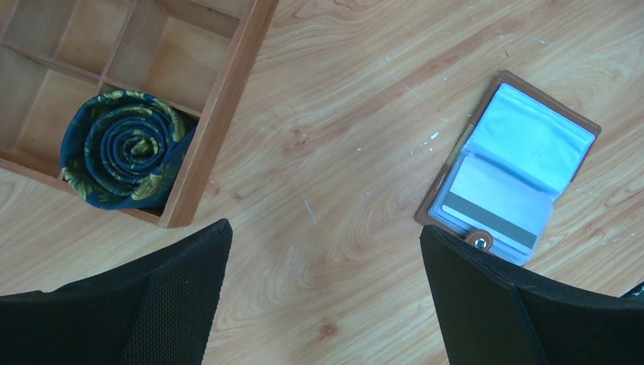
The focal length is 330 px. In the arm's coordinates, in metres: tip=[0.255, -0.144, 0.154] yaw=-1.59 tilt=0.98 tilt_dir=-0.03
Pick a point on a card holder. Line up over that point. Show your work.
Card holder: at (512, 165)
Spot straight below the gripper: (326, 224)
Offset right in the picture: about 0.162 m
Offset up in the picture: about 0.053 m
Picture right, in the arm's axes = (cos(yaw), sin(yaw)) = (cos(-1.59), sin(-1.59)) = (-0.019, -1.000)
Picture up, in the arm's axes = (-sin(yaw), cos(yaw)) = (1.000, -0.019)
Move = offset right * picture right + offset up * picture up = 0.162 * (-0.019, -1.000) + 0.053 * (1.000, -0.019) = (0.050, -0.163) m
Goal = tip + move = (0.255, -0.144) + (0.050, -0.163) = (0.305, -0.307) m
Distance to move = sqrt(0.050^2 + (-0.163)^2) = 0.170 m
Lined up before moving (within 0.02 m)? 0.170 >= 0.02, so no
